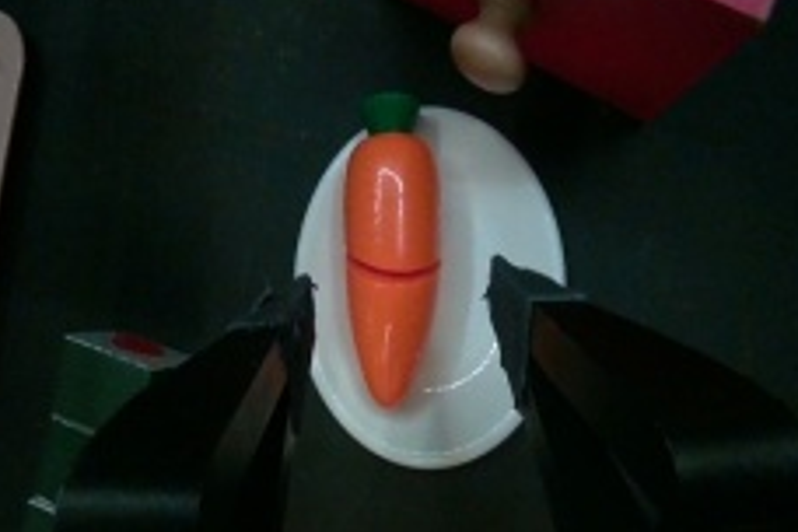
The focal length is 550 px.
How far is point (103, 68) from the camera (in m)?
0.237
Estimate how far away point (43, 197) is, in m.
0.237
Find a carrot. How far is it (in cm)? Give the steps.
Pixel: (390, 190)
Opposite edges: (348, 250), (435, 250)
Size in pixels = 435 - 348 = 87 px
Real size: about 2.8 cm
Depth = focal length * real size / size in pixels = 550 * 2.8 / 87 = 17.7 cm
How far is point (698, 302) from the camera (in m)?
0.186
